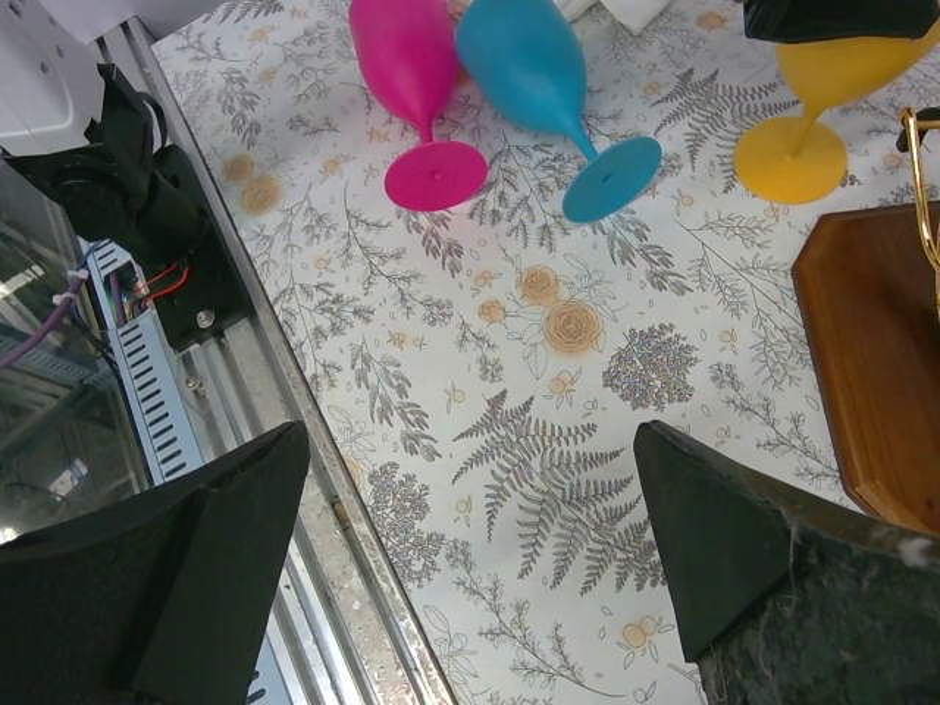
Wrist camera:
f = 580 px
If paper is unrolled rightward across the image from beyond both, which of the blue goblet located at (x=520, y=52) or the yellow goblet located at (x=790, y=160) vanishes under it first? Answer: The blue goblet
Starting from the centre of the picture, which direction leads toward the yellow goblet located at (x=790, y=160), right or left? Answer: Right
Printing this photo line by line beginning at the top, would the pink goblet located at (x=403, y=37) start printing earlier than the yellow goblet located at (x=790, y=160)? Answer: Yes
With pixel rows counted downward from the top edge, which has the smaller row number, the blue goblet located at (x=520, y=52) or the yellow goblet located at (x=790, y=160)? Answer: The blue goblet
